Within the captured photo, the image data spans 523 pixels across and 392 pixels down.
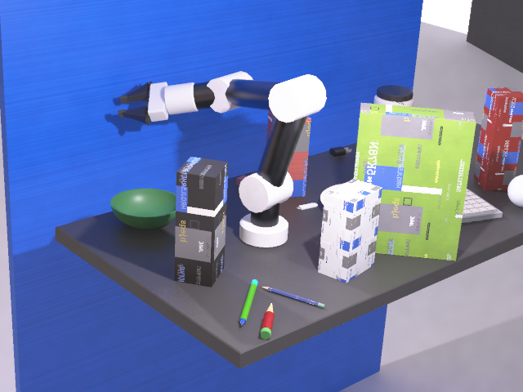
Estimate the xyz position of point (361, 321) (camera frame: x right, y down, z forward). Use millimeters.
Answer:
(291, 364, 2879)

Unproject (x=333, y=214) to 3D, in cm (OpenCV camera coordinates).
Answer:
(12.2, 3.1, 167.2)

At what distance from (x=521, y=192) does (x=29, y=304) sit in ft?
3.402

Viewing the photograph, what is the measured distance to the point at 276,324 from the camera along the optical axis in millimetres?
1563

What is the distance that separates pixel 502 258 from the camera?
378.7cm

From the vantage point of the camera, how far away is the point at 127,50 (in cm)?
200.7

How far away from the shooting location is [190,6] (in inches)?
81.79

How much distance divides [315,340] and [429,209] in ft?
3.529

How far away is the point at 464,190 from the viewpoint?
5.721 feet

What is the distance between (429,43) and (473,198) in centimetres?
488.2

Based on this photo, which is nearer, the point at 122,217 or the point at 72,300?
the point at 122,217

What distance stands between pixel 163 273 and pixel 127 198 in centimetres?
26.6

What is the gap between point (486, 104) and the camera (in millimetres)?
2091

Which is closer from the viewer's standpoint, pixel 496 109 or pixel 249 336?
pixel 249 336

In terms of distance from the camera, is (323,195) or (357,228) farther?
(323,195)

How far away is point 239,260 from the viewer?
175.6 cm

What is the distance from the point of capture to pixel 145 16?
2.010 metres

